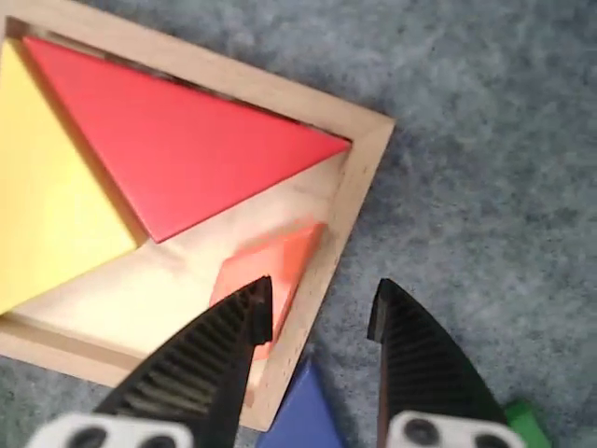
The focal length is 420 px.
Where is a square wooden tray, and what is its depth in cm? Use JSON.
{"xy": [359, 178], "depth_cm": 12.6}
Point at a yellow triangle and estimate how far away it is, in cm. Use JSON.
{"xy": [47, 215], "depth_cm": 13.2}
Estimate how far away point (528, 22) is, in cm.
12.0
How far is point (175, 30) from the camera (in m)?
0.125
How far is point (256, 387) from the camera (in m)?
0.155
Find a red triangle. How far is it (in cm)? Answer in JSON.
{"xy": [178, 159], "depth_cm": 12.5}
